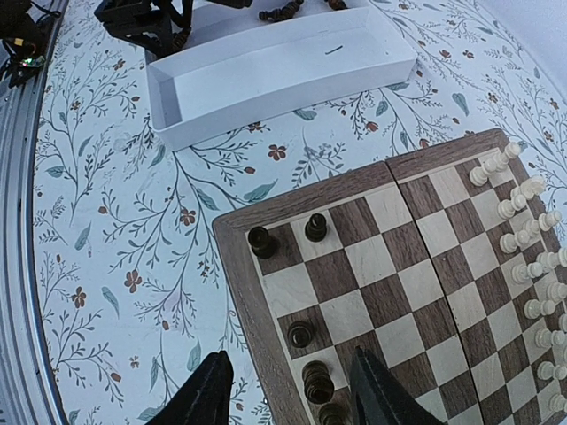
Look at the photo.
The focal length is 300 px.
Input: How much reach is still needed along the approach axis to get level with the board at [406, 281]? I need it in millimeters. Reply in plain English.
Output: 95 mm along the approach axis.
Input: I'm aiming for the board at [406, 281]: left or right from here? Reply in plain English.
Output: It's right for the board at [406, 281].
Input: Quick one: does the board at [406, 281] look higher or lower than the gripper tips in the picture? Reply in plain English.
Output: In the picture, the board at [406, 281] appears higher than the gripper tips.
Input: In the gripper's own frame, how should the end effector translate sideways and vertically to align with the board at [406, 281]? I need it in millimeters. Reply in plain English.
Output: Aligning the claw with the board at [406, 281] in gripper coordinates takes 85 mm to the right and 42 mm down.
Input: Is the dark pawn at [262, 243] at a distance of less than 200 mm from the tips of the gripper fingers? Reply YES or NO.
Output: YES
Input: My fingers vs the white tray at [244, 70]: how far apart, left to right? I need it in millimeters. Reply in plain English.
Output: 43 mm to the left to line up with the white tray at [244, 70].
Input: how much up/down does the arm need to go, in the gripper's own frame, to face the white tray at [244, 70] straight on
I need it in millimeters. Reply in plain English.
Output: 96 mm up in the tool frame.
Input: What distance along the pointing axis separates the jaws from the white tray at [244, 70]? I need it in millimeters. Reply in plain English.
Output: It's 271 mm.
